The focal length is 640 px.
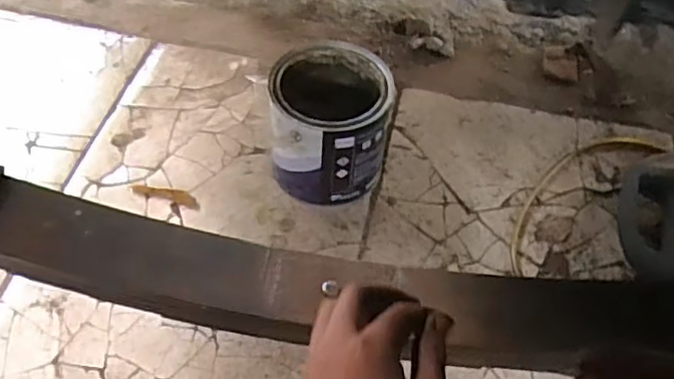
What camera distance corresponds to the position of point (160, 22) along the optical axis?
995 mm

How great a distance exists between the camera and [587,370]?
1.184ft

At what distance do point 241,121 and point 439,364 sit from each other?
1.944ft

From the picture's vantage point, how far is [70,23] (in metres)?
0.96

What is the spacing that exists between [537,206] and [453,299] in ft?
1.29

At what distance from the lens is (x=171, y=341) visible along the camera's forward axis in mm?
715

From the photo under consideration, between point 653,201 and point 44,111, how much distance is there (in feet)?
2.65

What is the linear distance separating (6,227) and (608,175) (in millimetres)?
730

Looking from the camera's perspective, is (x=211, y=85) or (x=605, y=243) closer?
(x=605, y=243)

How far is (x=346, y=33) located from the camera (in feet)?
3.29

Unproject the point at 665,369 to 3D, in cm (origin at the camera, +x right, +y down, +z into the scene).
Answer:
(17.3, 9.5, 33.6)

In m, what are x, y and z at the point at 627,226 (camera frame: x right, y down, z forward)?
(0.358, 0.045, 0.785)

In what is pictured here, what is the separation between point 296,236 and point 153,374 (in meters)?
0.23

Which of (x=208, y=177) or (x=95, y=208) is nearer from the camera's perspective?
(x=95, y=208)

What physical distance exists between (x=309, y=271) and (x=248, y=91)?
490 mm

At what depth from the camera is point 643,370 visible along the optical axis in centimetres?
34.3

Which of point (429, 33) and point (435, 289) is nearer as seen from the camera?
point (435, 289)

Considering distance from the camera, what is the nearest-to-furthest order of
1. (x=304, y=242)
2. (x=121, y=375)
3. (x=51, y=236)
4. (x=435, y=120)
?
(x=51, y=236)
(x=121, y=375)
(x=304, y=242)
(x=435, y=120)

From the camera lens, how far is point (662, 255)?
752 mm

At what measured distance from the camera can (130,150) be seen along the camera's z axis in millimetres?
858

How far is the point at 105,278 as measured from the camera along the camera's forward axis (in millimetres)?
462

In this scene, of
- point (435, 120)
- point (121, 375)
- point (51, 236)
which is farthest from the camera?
point (435, 120)

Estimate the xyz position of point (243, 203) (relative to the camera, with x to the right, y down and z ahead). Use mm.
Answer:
(-120, 17, 815)
